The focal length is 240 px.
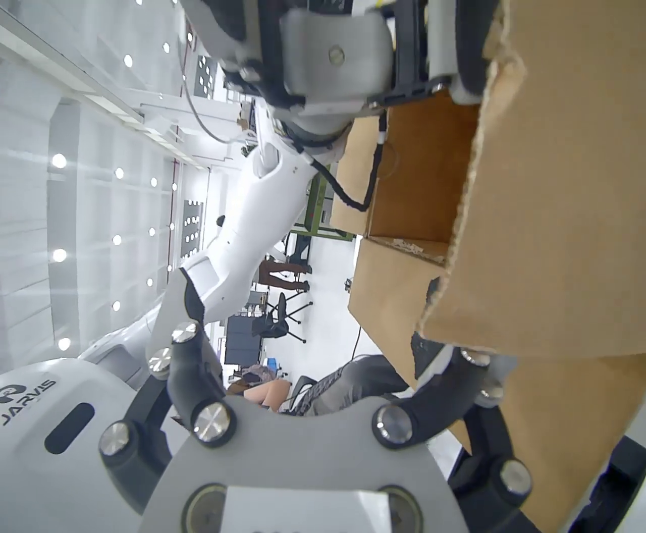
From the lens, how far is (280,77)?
0.115 m

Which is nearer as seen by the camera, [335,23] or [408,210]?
[335,23]

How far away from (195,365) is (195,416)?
0.61 inches

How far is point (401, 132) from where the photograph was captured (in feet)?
1.149

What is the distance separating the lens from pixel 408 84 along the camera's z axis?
11.7cm

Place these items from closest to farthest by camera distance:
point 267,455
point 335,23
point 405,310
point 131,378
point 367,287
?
1. point 267,455
2. point 335,23
3. point 405,310
4. point 367,287
5. point 131,378

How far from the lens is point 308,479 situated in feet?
0.165

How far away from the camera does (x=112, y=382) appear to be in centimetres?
32.7

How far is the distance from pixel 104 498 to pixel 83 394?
0.123m

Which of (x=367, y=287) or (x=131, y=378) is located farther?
(x=131, y=378)

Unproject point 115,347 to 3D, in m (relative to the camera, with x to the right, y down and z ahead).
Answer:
(-0.382, 0.171, 0.447)

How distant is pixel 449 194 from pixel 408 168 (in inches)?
3.33

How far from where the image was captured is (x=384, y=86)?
0.123 meters

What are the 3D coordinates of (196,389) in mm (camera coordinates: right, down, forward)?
(-33, 37, 66)

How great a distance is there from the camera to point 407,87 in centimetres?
11.8

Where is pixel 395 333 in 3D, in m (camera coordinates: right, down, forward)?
(0.092, 0.086, 0.272)

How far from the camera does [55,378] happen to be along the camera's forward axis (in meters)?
0.270

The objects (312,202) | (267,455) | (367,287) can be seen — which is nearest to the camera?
(267,455)

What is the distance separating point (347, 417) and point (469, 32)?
0.152 metres

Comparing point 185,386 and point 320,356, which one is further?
point 320,356

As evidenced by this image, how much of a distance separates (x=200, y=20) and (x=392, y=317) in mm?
286

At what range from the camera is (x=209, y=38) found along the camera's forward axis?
87 millimetres

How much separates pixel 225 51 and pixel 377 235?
31.0 cm
